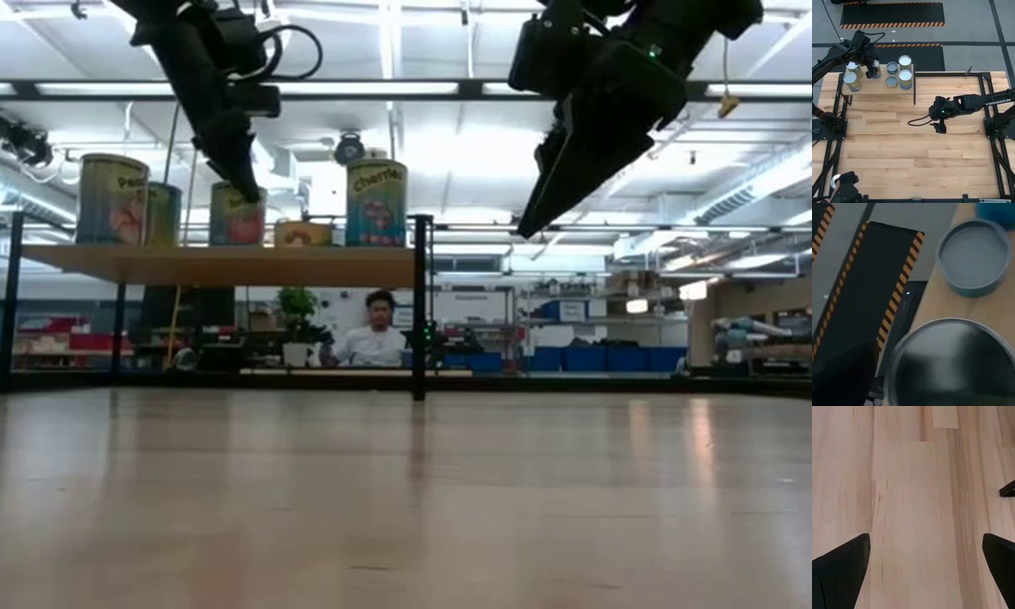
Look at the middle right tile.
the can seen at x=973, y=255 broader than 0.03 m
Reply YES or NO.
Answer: YES
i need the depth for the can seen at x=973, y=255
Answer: 0.176 m, roughly.
